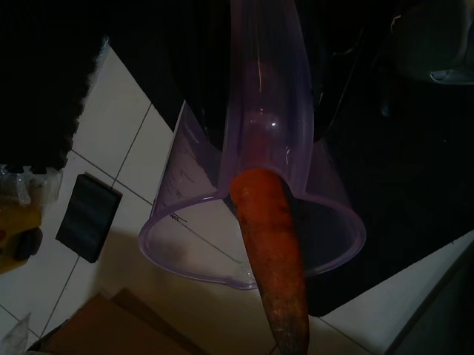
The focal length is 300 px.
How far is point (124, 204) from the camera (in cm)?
84.4
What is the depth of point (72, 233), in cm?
86.8
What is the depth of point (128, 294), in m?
0.870
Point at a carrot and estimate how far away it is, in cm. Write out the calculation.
Location: (272, 259)
Opposite edges: (252, 269), (301, 255)
Apparent size = √((301 - 252)² + (269 - 255)²) = 51 px
Real size ≈ 1.8 cm
Depth = focal length · real size / apparent size = 300 · 1.8 / 51 = 10.6 cm
